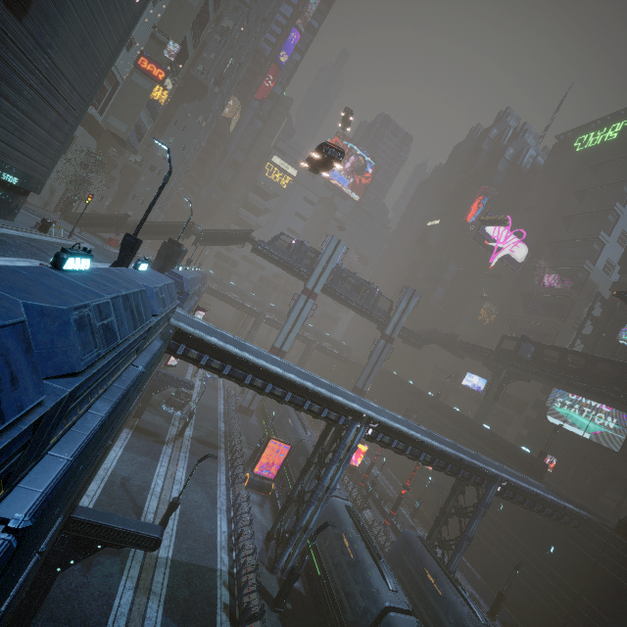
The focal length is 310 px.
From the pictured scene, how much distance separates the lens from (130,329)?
23.2ft

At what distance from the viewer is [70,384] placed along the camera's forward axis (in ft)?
13.8

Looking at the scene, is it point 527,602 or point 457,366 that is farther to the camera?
point 457,366

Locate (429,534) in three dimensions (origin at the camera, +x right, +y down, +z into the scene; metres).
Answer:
(10.02, 19.07, 27.06)

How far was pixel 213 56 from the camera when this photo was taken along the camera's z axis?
52.9 metres

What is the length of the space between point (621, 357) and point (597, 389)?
14.8 metres

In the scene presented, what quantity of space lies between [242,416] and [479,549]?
104 feet

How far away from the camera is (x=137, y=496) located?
67.6 feet

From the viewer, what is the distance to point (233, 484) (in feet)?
86.5

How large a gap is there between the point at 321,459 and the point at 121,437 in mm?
16499

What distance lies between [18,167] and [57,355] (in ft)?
64.9

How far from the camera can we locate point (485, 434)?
41625 millimetres

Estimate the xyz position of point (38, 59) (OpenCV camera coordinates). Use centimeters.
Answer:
(-1289, -1192, 1470)

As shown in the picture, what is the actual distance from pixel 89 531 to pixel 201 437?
2014 centimetres

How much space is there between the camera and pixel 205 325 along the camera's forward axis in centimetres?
1969

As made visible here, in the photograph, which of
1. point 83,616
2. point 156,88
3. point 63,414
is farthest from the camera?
point 156,88

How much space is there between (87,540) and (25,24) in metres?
21.2

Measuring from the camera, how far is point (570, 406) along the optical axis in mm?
43531

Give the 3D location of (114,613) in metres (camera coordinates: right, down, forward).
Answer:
(-8.84, 13.31, 13.90)

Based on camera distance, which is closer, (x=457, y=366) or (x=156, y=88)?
(x=156, y=88)

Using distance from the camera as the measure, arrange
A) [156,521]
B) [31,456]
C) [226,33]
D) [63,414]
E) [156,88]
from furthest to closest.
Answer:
[226,33]
[156,88]
[156,521]
[63,414]
[31,456]

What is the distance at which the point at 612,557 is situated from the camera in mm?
26500

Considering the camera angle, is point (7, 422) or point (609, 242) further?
point (609, 242)
